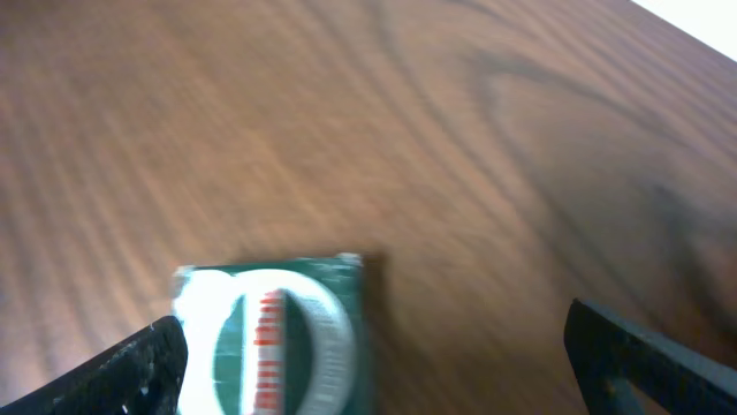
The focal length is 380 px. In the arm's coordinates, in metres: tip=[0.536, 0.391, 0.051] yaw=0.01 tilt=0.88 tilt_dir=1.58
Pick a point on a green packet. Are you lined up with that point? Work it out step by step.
Green packet: pixel (270, 315)
Going straight down, the gripper lands at: (364, 353)
Gap right in the image ~ -0.031 m
Gap up in the image ~ 0.010 m
Image right, in the arm's axes = (cos(yaw), sin(yaw)) = (cos(0.01), sin(0.01)) = (1.000, 0.010)
Image up, in the arm's axes = (-sin(yaw), cos(yaw)) = (-0.010, 1.000)
Move = gap right * image right + gap up * image up = -0.031 * (1.000, 0.010) + 0.010 * (-0.010, 1.000) = (-0.031, 0.010) m
Goal = tip + move = (0.536, 0.391) + (-0.031, 0.010) = (0.505, 0.401) m
Length of the move = sqrt((-0.031)**2 + 0.010**2) = 0.033 m
Lined up (within 0.02 m)? 0.033 >= 0.02, so no
